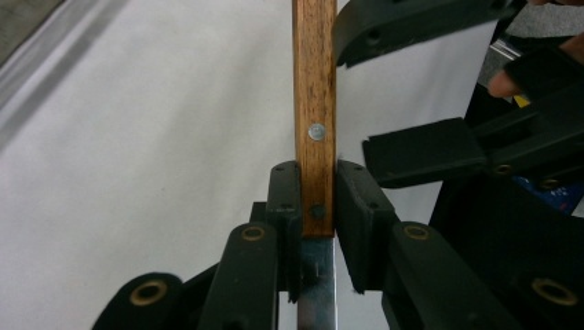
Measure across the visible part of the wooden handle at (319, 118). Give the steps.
Physical size ≈ 1.1 cm
Endpoints: (295, 118), (334, 118)
Apparent size = 334 − 295 = 39 px
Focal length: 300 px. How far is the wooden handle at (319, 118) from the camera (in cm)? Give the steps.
Depth = focal length × physical size / apparent size = 300 × 1.1 / 39 = 8.5 cm
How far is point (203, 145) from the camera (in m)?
0.163
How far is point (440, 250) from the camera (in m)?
0.060
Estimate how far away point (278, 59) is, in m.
0.183
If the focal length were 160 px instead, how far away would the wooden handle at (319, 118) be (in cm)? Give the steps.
Depth = focal length × physical size / apparent size = 160 × 1.1 / 39 = 4.5 cm
